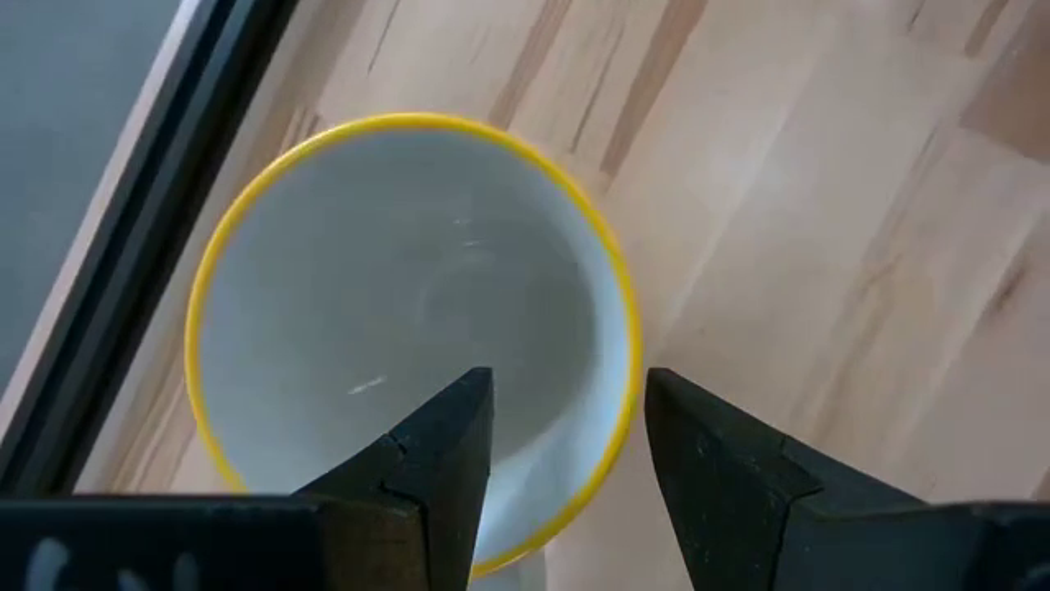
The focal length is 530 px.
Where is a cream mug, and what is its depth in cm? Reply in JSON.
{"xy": [406, 243], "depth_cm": 13.1}
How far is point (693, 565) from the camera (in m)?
0.085
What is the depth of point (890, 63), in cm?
18.2
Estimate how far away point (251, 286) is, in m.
0.103
